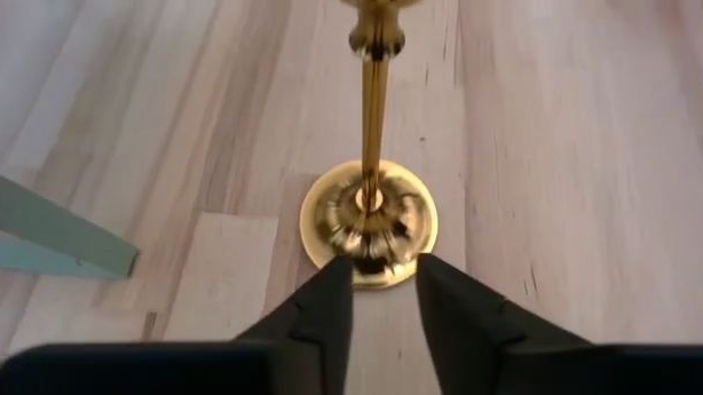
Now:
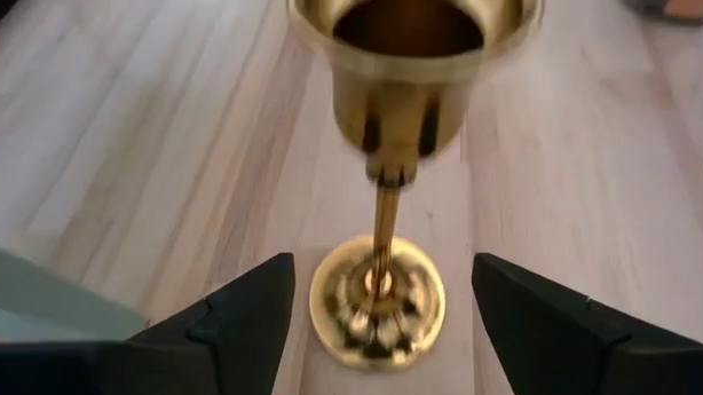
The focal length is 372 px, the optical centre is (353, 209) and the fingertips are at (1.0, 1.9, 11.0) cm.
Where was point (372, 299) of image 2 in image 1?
[364, 217]
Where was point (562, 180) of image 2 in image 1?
[560, 103]
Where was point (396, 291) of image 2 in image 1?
[387, 211]
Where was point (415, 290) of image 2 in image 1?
[406, 214]
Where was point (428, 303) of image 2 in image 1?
[420, 230]
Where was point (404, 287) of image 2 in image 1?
[396, 210]
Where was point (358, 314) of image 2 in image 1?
[352, 235]
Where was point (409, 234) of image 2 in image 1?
[399, 158]
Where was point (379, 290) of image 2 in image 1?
[370, 208]
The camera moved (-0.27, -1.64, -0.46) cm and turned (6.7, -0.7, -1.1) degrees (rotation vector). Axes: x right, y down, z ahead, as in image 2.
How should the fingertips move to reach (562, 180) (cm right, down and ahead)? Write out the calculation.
Same point in image 1: (560, 103)
Lens distortion: small
Corrected for the turn = (560, 103) rotated by (-6.7, 0.7, 1.1) degrees = (562, 152)
Parallax in y = 152 - 180 = -28 px
Pixels from centre = 152 - 209 = -57 px
Depth = (focal length · move down - pixels from centre · move ahead) / parallax = (372 · (-1.64) - (-57) · (-0.46)) / (-28) = (-610.08 - 26.22) / (-28) = -636.3 / (-28) = 22.7 cm
Right of the camera = (x - centre x) · depth / focal length = (562 - 353) · 22.7 / 372 = 12.8 cm
Down from the camera = (y - centre y) · depth / focal length = (180 - 209) · 22.7 / 372 = -1.8 cm
From the fingertips = (right, down, depth) - fingertips = (12.8, -1.8, 22.7) - (1.0, 1.9, 11.0) = (11.8, -3.7, 11.7) cm
If I closed now, would that point be between the fingertips? no
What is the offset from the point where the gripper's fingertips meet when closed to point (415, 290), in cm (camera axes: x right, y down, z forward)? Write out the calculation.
Same point in image 1: (406, 214)
Lens distortion: small
Corrected for the turn = (406, 214) rotated by (-6.7, 0.7, 1.1) degrees = (411, 259)
Parallax in y = 259 - 290 = -31 px
Pixels from centre = 259 - 209 = 50 px
Depth = (focal length · move down - pixels from centre · move ahead) / parallax = (372 · (-1.64) - 50 · (-0.46)) / (-31) = (-610.08 - (-23)) / (-31) = -587.08 / (-31) = 18.9 cm
Right of the camera = (x - centre x) · depth / focal length = (415 - 353) · 18.9 / 372 = 3.1 cm
Down from the camera = (y - centre y) · depth / focal length = (290 - 209) · 18.9 / 372 = 4.1 cm
From the fingertips = (right, down, depth) - fingertips = (3.1, 4.1, 18.9) - (1.0, 1.9, 11.0) = (2.1, 2.2, 7.9) cm
If I closed now, would that point be between the fingertips? no
